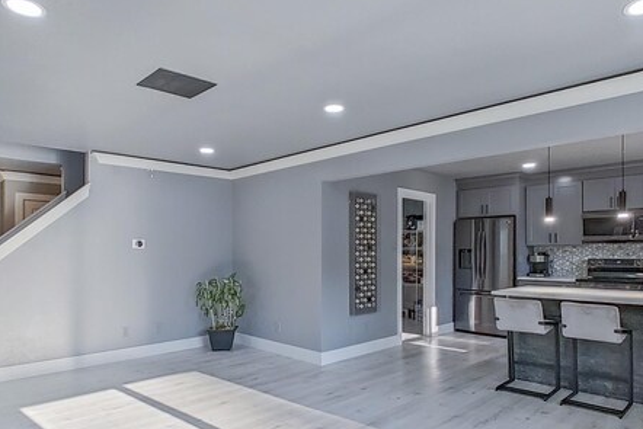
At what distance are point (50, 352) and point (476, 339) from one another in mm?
5664

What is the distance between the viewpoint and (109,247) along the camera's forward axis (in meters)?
5.61

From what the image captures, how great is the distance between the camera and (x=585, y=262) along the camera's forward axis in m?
6.95

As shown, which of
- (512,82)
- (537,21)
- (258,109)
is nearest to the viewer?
(537,21)

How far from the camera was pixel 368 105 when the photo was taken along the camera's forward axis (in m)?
3.80

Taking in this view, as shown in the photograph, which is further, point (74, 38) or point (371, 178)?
point (371, 178)

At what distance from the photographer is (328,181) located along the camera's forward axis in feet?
17.9

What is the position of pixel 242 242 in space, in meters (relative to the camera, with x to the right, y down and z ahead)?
(-1.12, 0.40, 6.55)

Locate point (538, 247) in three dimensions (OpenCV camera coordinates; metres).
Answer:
(3.44, 0.54, 7.31)

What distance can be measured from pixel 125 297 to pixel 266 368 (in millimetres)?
2002

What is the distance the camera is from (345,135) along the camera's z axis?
189 inches

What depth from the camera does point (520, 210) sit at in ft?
23.5

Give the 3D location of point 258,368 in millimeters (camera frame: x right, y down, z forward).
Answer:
(-725, 1770, 5190)

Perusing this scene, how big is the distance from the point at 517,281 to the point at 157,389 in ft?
17.3

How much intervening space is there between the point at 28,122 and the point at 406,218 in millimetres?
5520

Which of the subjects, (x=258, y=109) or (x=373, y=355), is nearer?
(x=258, y=109)

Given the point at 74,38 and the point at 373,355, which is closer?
the point at 74,38

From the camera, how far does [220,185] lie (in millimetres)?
6656

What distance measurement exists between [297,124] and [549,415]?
10.8 feet

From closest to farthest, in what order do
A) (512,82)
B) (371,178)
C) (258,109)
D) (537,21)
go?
(537,21) < (512,82) < (258,109) < (371,178)

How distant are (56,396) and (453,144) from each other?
4289mm

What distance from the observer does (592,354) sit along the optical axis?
13.8 ft

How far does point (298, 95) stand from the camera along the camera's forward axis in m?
3.57
